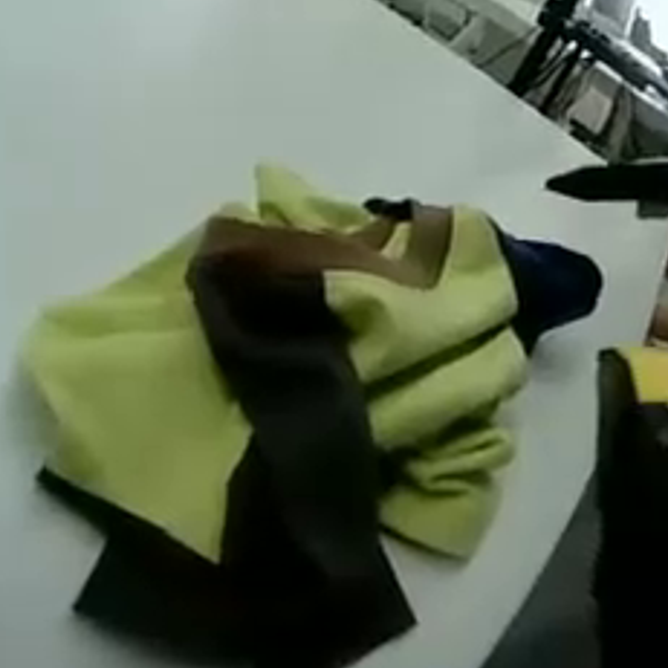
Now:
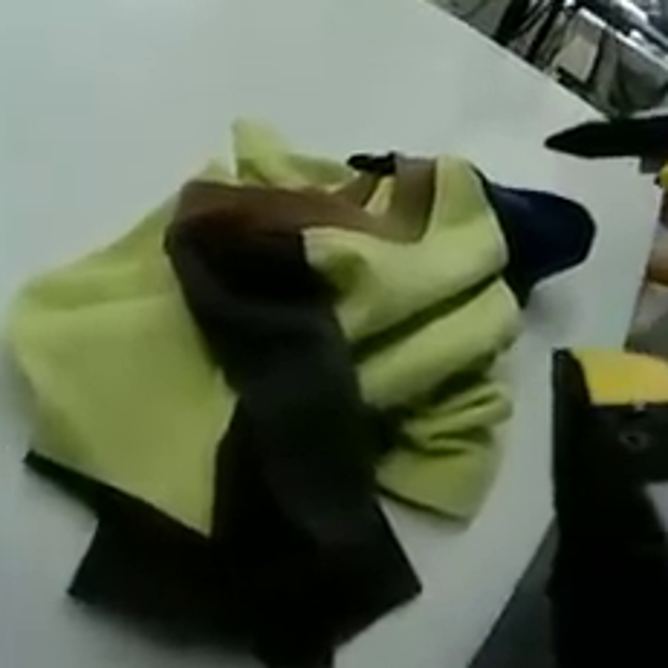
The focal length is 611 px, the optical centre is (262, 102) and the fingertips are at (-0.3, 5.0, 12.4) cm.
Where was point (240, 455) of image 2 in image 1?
[253, 486]
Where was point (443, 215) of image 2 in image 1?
[457, 263]
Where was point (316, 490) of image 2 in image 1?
[326, 523]
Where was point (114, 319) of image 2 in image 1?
[133, 349]
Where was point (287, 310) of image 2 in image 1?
[303, 349]
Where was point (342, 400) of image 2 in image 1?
[353, 438]
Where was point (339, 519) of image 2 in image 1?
[346, 552]
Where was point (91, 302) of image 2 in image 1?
[111, 331]
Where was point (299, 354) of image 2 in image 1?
[313, 391]
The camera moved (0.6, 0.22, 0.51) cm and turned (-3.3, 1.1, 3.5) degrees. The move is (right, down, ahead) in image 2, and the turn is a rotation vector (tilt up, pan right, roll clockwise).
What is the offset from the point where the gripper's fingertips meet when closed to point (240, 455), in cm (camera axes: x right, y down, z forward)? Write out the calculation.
Same point in image 1: (253, 486)
Lens distortion: too large to triangulate
Estimated depth: about 13.9 cm
Right of the camera: about -0.5 cm
Down from the camera: about 9.1 cm
From the fingertips = (right, down, depth) - fingertips = (-0.5, 9.1, 13.9) - (-0.3, 5.0, 12.4) = (-0.2, 4.1, 1.5) cm
If I closed now, would that point be between the fingertips? no
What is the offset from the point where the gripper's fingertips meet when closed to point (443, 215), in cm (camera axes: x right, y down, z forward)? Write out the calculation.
Same point in image 1: (457, 263)
Lens distortion: too large to triangulate
Estimated depth: about 24.6 cm
Right of the camera: about 7.6 cm
Down from the camera: about 4.8 cm
From the fingertips = (right, down, depth) - fingertips = (7.6, 4.8, 24.6) - (-0.3, 5.0, 12.4) = (7.9, -0.2, 12.2) cm
If I closed now, would that point be between the fingertips? no
